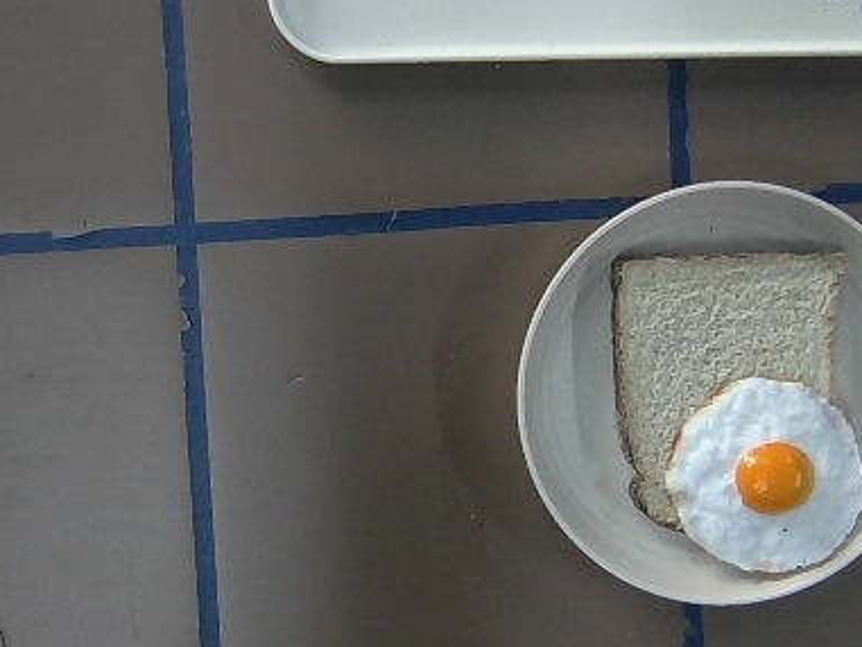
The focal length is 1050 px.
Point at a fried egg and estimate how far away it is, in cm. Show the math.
Position in the image: (765, 471)
Edge pixels: (701, 410), (837, 546)
Size in pixels = sqrt((837 - 701)**2 + (546 - 410)**2) = 192 px
Real size ~ 9.3 cm
Depth = focal length * real size / size in pixels = 1050 * 9.3 / 192 = 50.9 cm
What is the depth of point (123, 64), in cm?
50.4
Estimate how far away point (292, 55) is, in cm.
50.4
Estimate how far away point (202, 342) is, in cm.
51.3
